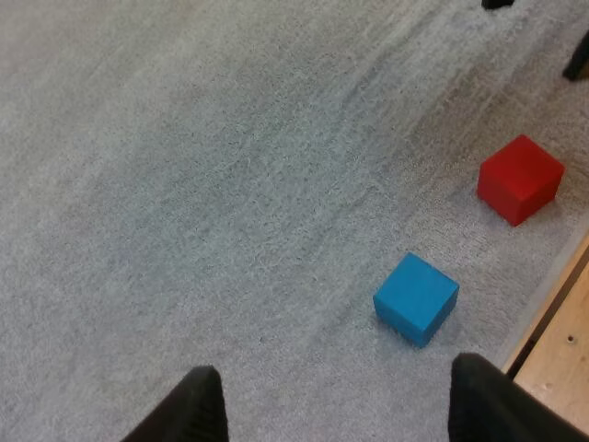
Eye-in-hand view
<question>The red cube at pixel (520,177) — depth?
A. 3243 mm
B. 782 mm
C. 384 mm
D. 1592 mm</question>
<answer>C. 384 mm</answer>
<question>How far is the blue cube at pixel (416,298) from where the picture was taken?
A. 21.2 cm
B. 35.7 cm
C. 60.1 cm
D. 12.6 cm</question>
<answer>B. 35.7 cm</answer>
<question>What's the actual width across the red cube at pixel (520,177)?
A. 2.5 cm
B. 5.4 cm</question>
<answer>B. 5.4 cm</answer>
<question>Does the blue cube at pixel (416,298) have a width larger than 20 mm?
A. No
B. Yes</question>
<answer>B. Yes</answer>
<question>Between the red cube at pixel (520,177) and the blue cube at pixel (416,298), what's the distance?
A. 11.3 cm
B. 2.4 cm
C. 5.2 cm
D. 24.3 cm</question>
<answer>A. 11.3 cm</answer>
